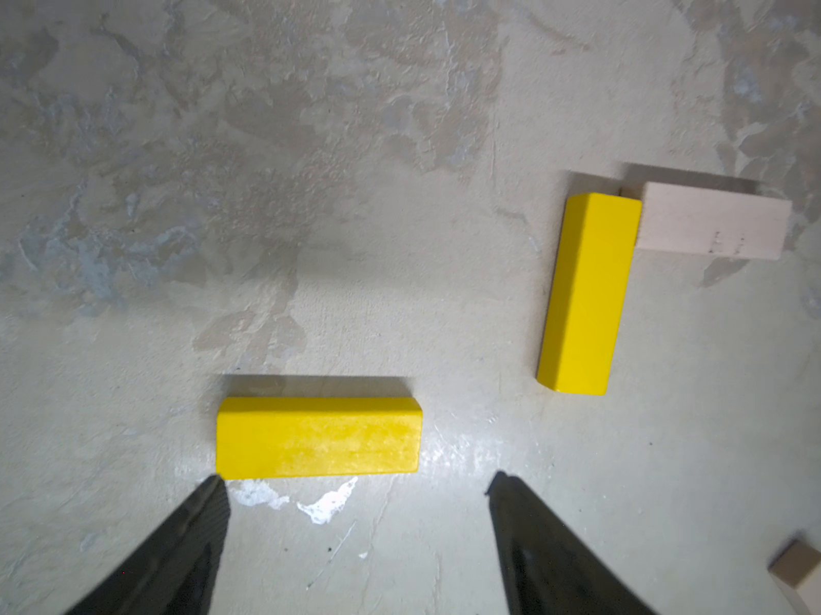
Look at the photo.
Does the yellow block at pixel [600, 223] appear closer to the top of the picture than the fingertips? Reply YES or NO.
YES
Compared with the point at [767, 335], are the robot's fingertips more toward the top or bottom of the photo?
bottom
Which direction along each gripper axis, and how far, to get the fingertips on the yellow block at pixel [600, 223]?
right 4.2 inches, up 1.8 inches and forward 3.8 inches
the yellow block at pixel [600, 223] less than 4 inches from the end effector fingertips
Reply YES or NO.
NO
